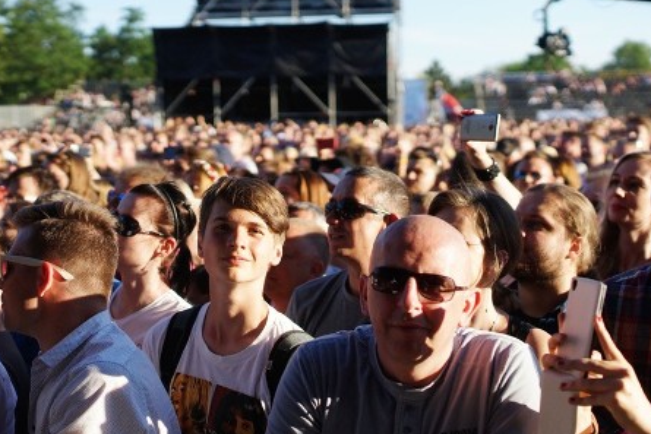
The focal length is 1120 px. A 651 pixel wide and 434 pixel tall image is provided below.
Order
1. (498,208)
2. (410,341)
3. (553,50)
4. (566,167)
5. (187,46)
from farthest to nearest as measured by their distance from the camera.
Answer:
(187,46)
(553,50)
(566,167)
(498,208)
(410,341)

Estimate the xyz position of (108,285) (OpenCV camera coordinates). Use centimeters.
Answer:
(-61, 19, 313)

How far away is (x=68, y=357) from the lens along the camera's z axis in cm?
284

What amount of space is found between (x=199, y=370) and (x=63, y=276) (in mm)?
681

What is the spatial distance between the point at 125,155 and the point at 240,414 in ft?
43.4

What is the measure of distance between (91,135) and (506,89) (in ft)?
141

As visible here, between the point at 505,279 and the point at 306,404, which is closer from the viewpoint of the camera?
the point at 306,404

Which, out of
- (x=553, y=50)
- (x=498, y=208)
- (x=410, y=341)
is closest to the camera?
(x=410, y=341)

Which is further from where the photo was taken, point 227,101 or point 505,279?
point 227,101

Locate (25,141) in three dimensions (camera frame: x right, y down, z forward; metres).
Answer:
(-5.03, -1.28, 18.57)

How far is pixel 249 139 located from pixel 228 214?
1902 cm

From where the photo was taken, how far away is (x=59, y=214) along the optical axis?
3.18 m

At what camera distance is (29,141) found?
62.7 feet

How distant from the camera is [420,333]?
2547mm

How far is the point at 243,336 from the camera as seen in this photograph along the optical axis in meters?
3.52

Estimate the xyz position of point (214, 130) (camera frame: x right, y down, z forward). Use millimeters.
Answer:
(-2494, -1936, 25123)

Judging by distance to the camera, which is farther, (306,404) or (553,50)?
(553,50)

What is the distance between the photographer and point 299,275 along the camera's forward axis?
17.3 feet

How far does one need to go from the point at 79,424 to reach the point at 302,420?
536 mm

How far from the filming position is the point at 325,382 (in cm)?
262

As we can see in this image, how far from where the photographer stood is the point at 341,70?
34.9 meters

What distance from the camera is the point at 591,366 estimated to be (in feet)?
7.27

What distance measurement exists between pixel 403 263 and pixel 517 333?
1819mm
